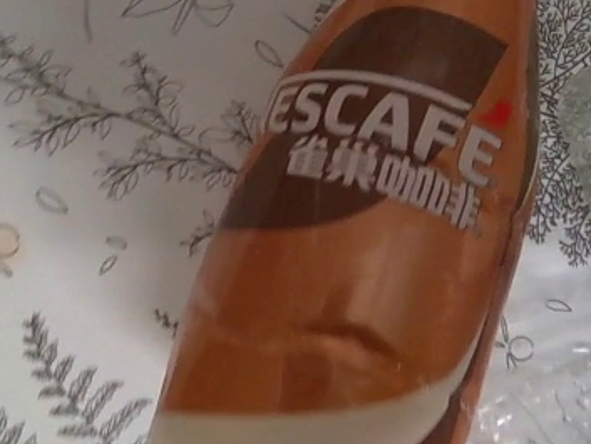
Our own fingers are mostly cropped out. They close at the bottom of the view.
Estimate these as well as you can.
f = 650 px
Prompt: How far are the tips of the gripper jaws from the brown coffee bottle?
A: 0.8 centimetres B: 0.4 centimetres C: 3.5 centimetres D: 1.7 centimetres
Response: C

